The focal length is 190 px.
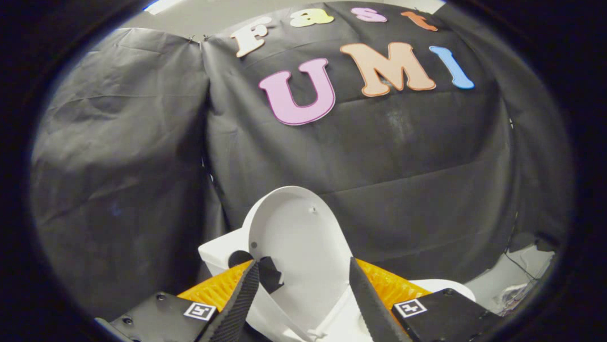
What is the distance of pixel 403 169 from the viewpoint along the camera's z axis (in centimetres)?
62.4

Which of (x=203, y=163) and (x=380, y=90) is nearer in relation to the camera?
(x=380, y=90)

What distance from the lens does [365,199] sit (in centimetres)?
66.1

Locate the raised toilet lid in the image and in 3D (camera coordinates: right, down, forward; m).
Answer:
(296,252), at (-0.016, 0.214, 0.390)

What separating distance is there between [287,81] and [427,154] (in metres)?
0.65

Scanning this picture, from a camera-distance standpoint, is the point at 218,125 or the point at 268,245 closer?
the point at 268,245

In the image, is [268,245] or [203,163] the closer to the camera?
[268,245]

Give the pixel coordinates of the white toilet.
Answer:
(336, 335)

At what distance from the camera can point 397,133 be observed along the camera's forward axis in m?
0.62

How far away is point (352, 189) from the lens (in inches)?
26.45

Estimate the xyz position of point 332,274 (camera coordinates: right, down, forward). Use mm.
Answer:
(80, 325, 437)

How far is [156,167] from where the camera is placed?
48.3 centimetres

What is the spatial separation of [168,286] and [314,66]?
1056 mm

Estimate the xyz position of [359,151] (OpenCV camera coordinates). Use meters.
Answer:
(0.204, -0.084, 0.661)

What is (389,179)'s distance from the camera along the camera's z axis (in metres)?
0.64

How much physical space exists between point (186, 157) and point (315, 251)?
60.8 centimetres

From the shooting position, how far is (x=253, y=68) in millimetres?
738

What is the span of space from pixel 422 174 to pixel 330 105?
460 millimetres

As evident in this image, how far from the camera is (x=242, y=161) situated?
2.521 ft
